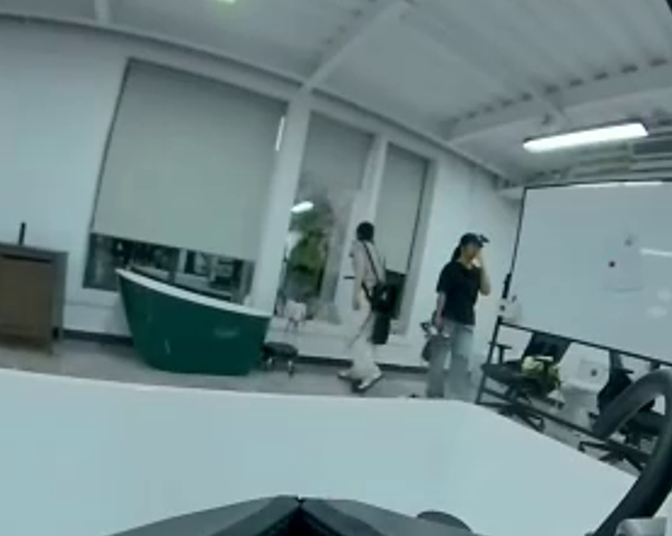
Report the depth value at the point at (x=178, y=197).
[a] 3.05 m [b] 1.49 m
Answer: a
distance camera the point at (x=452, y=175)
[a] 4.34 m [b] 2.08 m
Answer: a
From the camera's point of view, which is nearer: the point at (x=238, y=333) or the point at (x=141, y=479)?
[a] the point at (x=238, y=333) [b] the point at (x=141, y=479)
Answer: b
